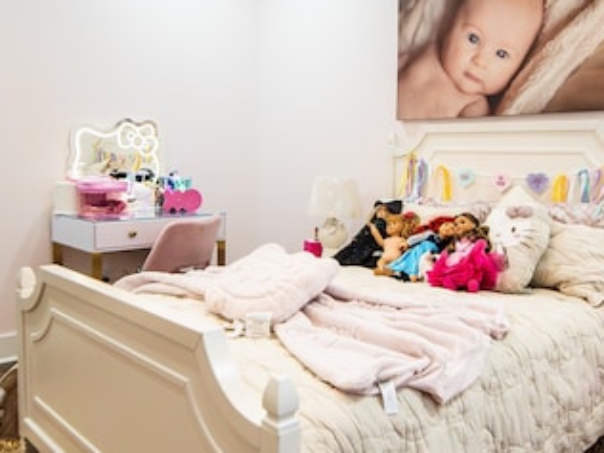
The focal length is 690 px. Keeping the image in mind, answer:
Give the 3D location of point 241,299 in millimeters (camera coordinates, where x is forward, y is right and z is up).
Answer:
(2136, -187, -229)

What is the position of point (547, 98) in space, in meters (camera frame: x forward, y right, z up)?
(3.09, 1.09, 0.56)

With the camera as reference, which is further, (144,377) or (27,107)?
(27,107)

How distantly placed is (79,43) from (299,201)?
1.59 meters

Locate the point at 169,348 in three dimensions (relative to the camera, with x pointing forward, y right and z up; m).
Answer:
(1.53, -0.30, -0.28)

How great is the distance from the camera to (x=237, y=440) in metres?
1.31

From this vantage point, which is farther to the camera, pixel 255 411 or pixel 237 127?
pixel 237 127

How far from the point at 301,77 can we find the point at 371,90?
0.64 m

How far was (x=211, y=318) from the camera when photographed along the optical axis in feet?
7.12

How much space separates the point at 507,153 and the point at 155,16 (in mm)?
2336

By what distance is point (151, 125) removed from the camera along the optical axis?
4.33 metres

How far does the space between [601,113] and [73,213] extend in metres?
2.75

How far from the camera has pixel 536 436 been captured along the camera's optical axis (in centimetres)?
198

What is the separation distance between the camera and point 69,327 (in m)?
2.06

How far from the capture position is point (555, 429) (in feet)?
6.82

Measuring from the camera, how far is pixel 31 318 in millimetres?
2368

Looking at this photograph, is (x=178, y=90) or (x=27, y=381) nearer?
(x=27, y=381)

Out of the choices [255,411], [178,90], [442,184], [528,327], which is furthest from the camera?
[178,90]

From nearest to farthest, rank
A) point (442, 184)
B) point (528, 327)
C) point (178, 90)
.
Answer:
point (528, 327)
point (442, 184)
point (178, 90)

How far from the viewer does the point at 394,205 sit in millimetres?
3519

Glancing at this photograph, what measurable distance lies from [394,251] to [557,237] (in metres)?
0.70

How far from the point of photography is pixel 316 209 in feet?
12.7

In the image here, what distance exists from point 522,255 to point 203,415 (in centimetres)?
166
